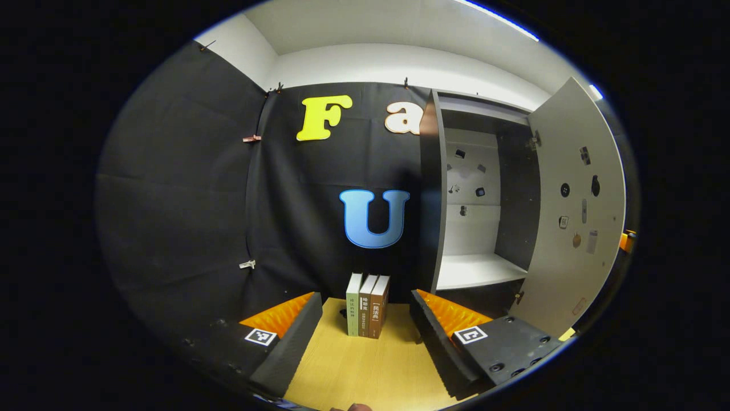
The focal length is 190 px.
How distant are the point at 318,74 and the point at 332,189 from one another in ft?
2.90

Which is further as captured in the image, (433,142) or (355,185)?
(355,185)

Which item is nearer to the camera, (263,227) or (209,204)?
(209,204)

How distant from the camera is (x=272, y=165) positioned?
0.81 metres

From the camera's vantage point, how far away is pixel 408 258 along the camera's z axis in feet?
2.82

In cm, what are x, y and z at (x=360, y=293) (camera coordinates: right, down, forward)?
(-1.1, 30.8, 51.0)

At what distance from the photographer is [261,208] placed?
2.727ft

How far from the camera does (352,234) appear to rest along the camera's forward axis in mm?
867

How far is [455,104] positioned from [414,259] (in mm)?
784

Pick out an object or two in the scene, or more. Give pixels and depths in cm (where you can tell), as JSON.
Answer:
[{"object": "dark cabinet", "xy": [430, 188], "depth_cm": 53.3}, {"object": "wooden table", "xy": [365, 365]}]

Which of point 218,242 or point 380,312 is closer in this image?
point 380,312

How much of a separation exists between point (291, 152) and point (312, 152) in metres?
0.12

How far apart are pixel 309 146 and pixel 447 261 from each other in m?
0.87

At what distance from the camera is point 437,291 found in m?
0.44

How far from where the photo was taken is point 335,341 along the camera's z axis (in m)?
0.50

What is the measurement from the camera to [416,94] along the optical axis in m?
0.84

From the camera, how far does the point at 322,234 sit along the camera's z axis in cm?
86.8

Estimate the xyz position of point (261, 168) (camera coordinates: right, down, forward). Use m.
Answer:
(-0.531, -0.224, 0.821)
